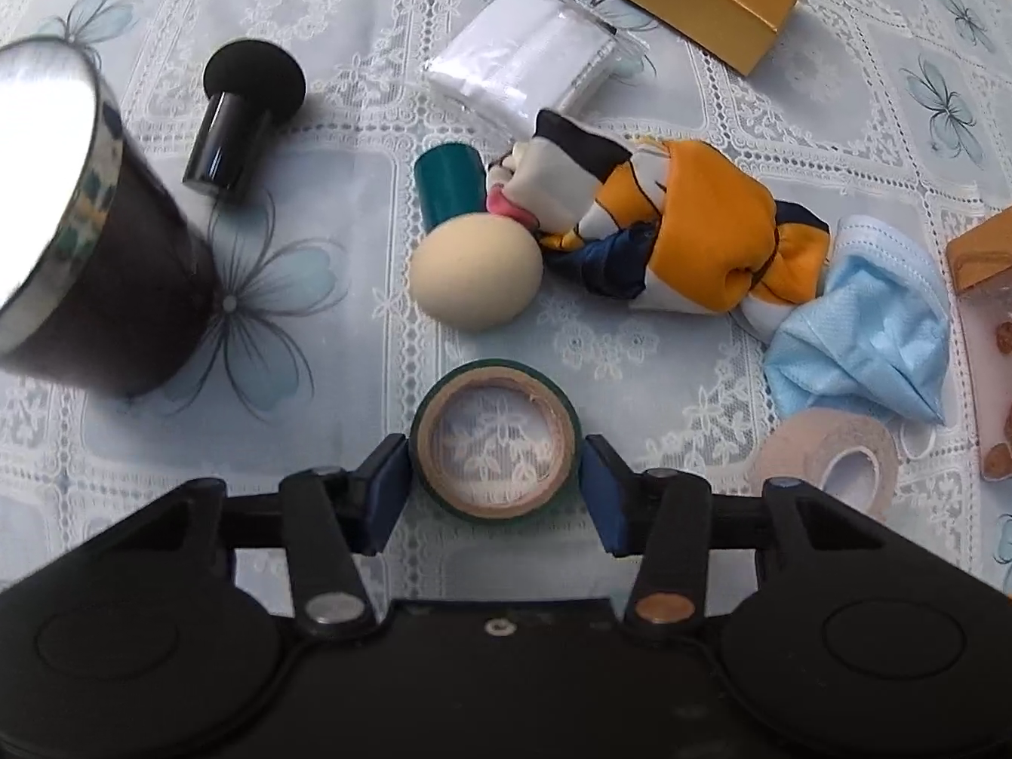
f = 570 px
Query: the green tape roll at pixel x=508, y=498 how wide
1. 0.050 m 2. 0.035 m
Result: 1. 0.050 m
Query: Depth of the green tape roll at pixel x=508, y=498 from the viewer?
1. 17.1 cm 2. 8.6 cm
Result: 1. 17.1 cm
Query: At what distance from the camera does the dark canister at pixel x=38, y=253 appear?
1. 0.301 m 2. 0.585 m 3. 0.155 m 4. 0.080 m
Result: 4. 0.080 m
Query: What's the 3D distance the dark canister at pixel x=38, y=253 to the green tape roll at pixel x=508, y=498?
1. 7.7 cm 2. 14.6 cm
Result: 2. 14.6 cm
